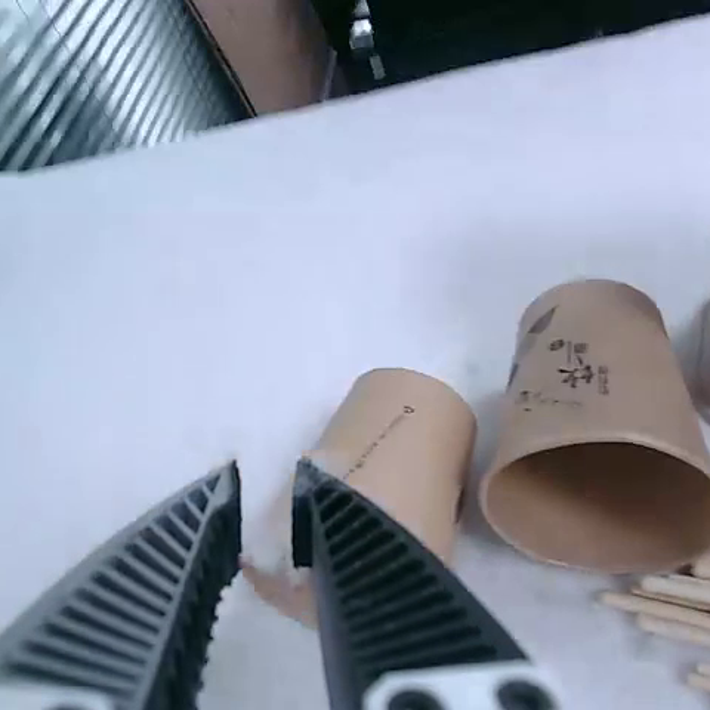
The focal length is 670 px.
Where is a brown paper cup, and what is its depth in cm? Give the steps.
Position in the image: (601, 481)
Opposite edges: (530, 307), (634, 571)
Size in the image = sqrt((634 - 530)**2 + (571 - 307)**2) = 284 px
Physical size ~ 9.5 cm
Distance = focal length * physical size / size in the image = 670 * 9.5 / 284 = 22.4 cm
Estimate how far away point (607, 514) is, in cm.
22.8
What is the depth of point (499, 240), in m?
0.33
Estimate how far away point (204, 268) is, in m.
0.41
